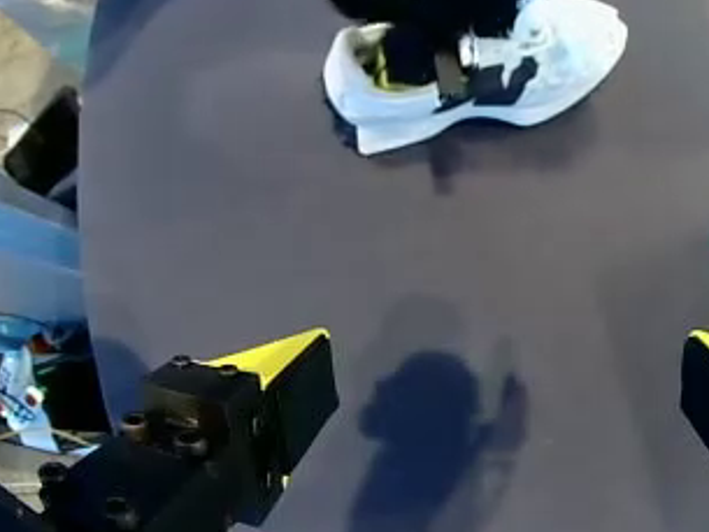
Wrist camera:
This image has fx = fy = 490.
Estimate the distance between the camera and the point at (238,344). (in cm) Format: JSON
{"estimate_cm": 44.3}
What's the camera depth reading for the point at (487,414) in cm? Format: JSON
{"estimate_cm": 40.6}
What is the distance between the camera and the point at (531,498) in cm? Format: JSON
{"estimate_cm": 39.2}
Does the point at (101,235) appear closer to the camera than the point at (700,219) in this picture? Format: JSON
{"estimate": false}
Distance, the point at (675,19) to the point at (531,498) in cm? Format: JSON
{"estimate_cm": 53.6}
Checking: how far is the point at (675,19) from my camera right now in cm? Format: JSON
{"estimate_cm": 40.9}
